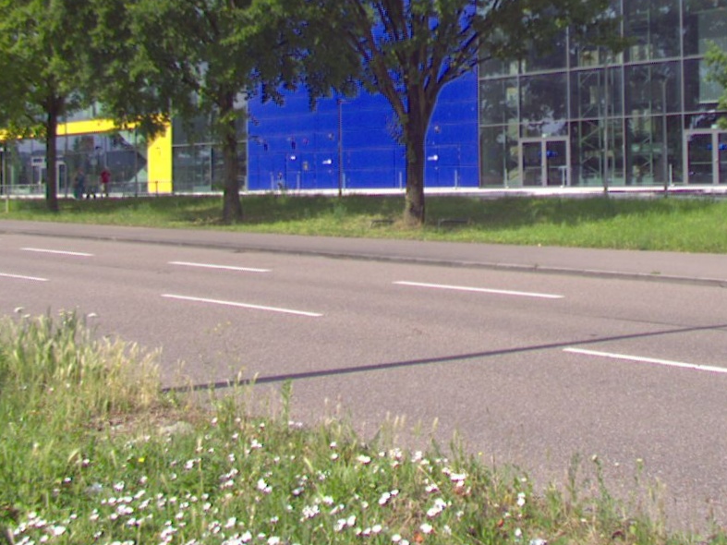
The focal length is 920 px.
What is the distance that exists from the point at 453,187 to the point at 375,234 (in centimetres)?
1850

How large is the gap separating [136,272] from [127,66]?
12.0 metres

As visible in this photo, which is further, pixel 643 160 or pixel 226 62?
pixel 643 160

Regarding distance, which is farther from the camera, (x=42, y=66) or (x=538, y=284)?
(x=42, y=66)

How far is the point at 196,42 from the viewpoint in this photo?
30881 mm

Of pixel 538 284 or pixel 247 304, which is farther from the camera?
pixel 538 284

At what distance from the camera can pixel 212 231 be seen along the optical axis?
3144 cm

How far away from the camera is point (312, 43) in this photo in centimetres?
2918

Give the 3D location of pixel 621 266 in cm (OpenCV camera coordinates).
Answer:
(482, -12, 1710)

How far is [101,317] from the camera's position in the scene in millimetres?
10750

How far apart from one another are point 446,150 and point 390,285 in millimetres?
30622

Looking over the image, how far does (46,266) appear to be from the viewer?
769 inches

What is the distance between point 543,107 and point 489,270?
42219 mm

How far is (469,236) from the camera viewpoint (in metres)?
24.6

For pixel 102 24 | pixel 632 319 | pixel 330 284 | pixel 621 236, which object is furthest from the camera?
pixel 102 24

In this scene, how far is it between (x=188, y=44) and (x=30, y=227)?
10.2m

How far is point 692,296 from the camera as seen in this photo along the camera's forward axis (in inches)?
533

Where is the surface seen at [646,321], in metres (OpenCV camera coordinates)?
(3.12, 0.53, 10.15)

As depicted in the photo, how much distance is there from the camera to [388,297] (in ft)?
42.1

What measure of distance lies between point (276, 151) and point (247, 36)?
26.3 m

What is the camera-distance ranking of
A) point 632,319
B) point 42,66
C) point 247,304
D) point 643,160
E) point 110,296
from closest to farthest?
point 632,319
point 247,304
point 110,296
point 42,66
point 643,160

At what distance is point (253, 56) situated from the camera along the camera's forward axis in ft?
90.8

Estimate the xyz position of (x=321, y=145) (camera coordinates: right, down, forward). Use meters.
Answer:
(-2.30, -6.83, 50.68)
